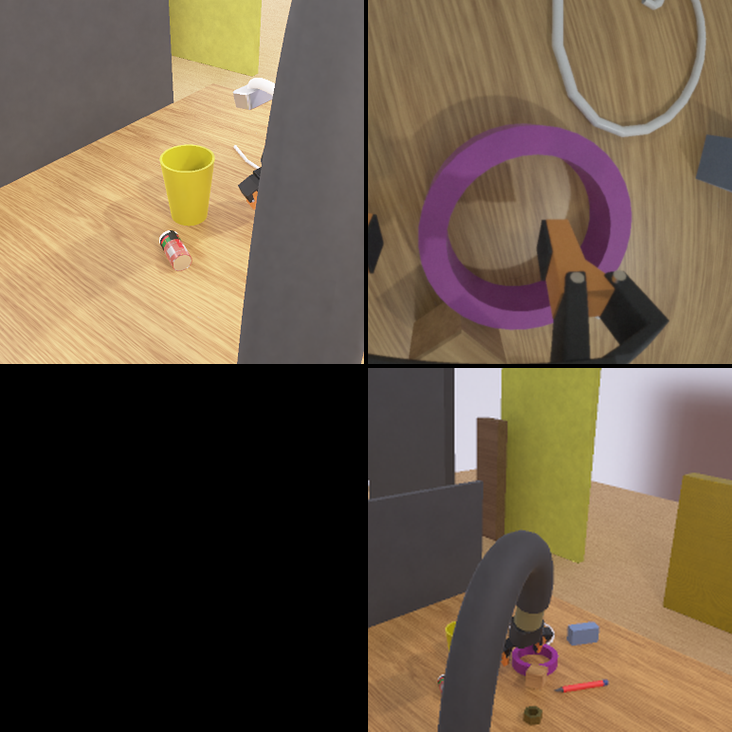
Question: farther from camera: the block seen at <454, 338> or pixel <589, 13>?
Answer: pixel <589, 13>

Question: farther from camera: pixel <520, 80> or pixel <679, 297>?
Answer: pixel <679, 297>

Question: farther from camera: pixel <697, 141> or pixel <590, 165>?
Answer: pixel <697, 141>

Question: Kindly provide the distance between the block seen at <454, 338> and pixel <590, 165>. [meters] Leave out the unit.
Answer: 0.098

